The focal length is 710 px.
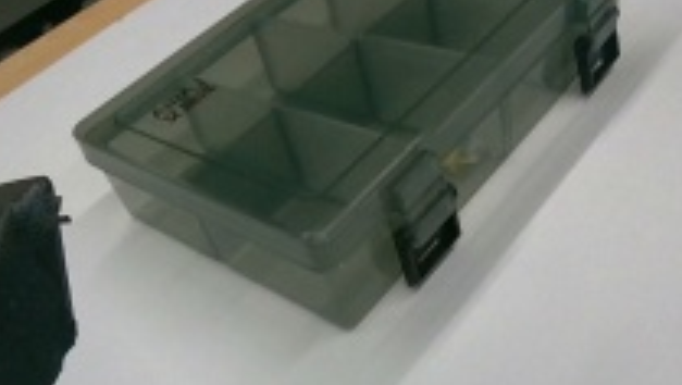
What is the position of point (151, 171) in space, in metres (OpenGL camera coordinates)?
(-0.066, 0.007, -0.246)

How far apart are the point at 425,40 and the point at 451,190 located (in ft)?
0.35

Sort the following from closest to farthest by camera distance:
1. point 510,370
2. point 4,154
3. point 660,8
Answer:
point 510,370
point 660,8
point 4,154

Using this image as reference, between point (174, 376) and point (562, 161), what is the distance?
16.0 centimetres

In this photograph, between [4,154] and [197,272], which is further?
[4,154]

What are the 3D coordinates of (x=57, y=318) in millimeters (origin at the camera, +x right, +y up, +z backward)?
(-36, -16, -89)

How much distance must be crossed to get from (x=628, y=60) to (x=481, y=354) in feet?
0.54

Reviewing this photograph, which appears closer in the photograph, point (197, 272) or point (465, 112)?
point (465, 112)

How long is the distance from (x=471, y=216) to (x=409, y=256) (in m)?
0.04

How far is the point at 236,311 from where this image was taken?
0.25 meters

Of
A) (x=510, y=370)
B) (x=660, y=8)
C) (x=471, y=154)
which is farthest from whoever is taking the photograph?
(x=660, y=8)

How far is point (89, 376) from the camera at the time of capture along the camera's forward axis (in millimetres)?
239

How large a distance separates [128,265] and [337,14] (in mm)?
159

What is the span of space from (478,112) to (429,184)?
0.112ft

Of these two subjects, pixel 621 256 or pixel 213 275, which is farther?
pixel 213 275

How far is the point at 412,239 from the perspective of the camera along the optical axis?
0.22m

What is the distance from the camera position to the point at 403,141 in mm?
222

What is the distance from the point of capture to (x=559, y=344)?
0.21 metres

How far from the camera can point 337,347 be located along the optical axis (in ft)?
0.74

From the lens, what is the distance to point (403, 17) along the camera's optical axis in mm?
301

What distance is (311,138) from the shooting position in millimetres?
254

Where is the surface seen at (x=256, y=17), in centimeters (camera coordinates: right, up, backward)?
(-3.8, 7.7, -32.2)

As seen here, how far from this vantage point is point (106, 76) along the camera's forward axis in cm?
40.9
